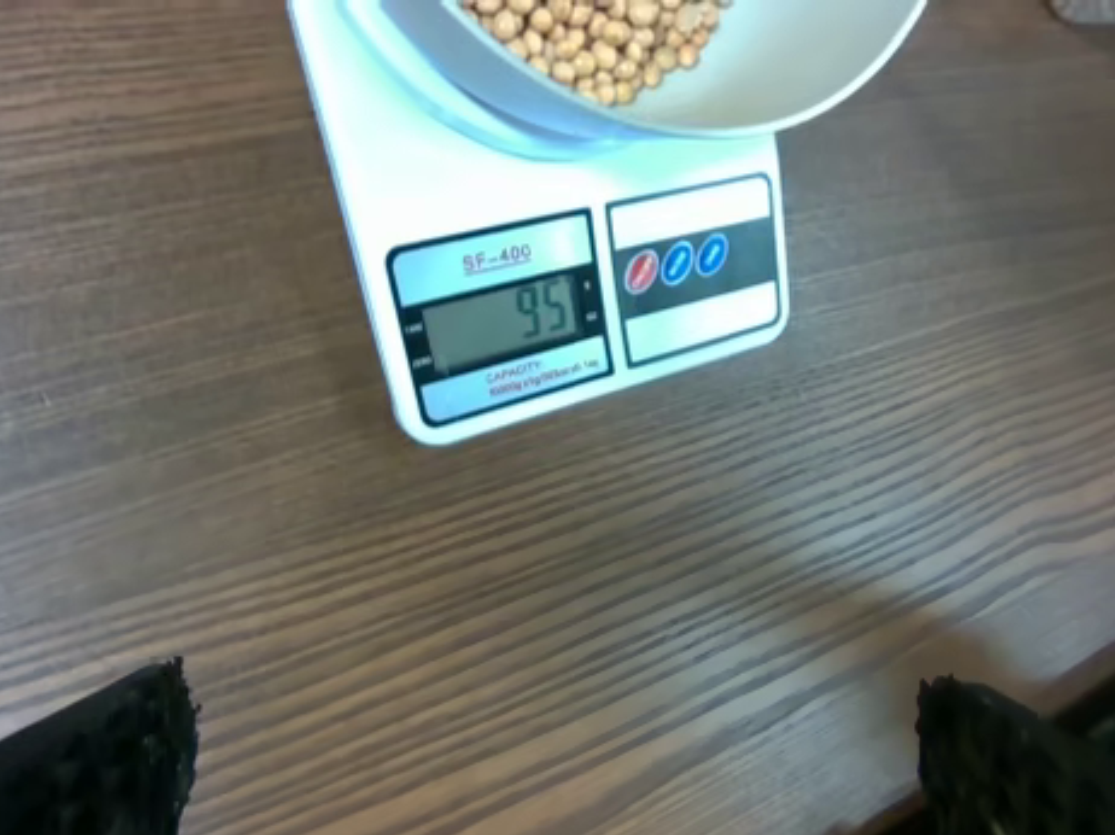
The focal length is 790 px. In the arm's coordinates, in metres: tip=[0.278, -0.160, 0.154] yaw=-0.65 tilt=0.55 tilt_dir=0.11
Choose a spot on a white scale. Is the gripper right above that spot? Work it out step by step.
White scale: at (529, 317)
Where the gripper would land: (358, 497)
Error right in the picture: about 0.051 m
Error up in the picture: about 0.057 m
Picture right, in the arm's axes = (cos(yaw), sin(yaw)) = (cos(-0.65), sin(-0.65)) = (0.796, -0.605)
Picture up, in the arm's axes = (-sin(yaw), cos(yaw)) = (0.605, 0.796)
Move = error right * picture right + error up * picture up = 0.051 * (0.796, -0.605) + 0.057 * (0.605, 0.796) = (0.075, 0.015) m
Target = tip + move = (0.278, -0.160) + (0.075, 0.015) = (0.353, -0.145) m
Distance to move = sqrt(0.075^2 + 0.015^2) = 0.076 m
Lined up (within 0.02 m)? 0.076 >= 0.02, so no
